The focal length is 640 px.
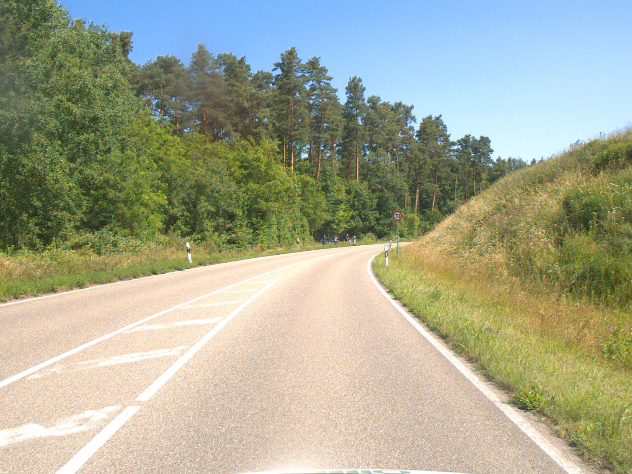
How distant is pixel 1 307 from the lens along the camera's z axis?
42.3ft

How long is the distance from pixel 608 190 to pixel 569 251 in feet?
13.7

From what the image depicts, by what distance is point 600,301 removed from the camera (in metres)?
15.7

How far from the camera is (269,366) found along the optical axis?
295 inches

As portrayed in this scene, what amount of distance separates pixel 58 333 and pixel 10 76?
16927 mm

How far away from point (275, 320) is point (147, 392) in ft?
17.5

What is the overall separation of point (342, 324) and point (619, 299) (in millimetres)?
8501

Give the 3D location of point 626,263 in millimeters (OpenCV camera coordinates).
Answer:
(8216, 669, 16769)

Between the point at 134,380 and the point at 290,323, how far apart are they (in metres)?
4.54

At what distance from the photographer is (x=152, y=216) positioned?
3968 centimetres

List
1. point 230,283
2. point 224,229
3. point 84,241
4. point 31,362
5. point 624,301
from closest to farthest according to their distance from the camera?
point 31,362 < point 624,301 < point 230,283 < point 84,241 < point 224,229

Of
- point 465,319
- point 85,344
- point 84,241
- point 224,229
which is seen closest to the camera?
point 85,344

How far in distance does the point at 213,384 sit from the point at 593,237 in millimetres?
16864

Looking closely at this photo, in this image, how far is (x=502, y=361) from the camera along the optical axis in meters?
7.04

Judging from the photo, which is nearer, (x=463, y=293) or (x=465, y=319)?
(x=465, y=319)

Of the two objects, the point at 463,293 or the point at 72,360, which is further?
the point at 463,293

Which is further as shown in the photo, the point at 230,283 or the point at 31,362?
the point at 230,283

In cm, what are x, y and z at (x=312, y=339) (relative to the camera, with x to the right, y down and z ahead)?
(-5, 146, 957)

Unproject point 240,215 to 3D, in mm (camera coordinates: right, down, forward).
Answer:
(-6112, -1698, 51536)

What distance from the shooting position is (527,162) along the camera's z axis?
132ft

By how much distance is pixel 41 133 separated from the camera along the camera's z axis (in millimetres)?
24871

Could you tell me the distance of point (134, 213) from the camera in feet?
117

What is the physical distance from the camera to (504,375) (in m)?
6.75
